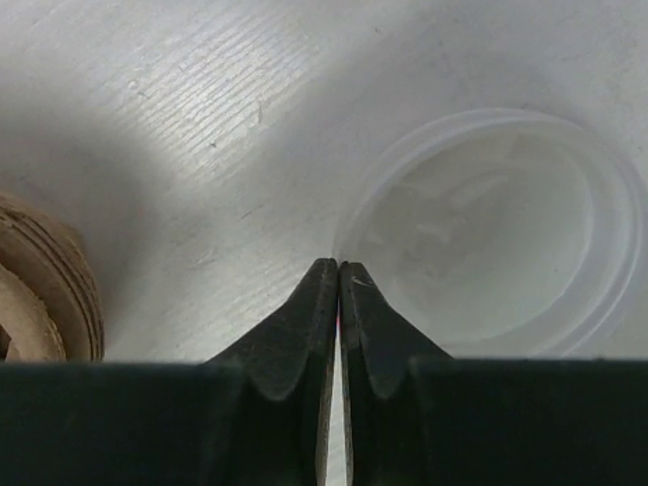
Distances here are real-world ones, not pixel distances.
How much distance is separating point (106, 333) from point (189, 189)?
0.058m

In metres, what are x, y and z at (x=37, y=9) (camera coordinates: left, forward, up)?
(0.081, 0.153, 0.066)

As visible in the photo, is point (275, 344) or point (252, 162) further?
point (252, 162)

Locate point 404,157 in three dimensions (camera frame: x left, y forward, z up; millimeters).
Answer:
(-24, 166, 26)

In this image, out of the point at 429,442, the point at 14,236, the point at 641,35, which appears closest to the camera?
the point at 429,442

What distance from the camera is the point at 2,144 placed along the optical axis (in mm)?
166

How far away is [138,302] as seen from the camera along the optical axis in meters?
0.184

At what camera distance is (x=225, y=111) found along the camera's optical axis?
163mm

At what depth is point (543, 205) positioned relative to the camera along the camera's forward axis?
0.563 feet

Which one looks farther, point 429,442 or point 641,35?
point 641,35

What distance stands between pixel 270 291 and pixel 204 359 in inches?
1.33

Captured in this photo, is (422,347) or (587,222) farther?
(587,222)

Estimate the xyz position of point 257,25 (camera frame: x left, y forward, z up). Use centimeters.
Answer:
(1.9, 15.5, 6.2)

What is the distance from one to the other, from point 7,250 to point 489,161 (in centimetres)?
12.9

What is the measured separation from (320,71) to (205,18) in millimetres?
36

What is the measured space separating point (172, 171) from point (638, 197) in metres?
0.148

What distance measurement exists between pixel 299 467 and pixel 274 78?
12.1 cm

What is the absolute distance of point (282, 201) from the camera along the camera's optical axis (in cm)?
17.3

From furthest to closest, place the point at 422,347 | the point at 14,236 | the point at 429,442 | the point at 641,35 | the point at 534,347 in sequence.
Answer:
the point at 534,347 → the point at 641,35 → the point at 14,236 → the point at 422,347 → the point at 429,442

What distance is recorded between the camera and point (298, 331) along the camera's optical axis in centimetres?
9.5

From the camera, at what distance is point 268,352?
85 millimetres

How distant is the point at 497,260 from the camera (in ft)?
0.585

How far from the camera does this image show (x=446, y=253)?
178 millimetres
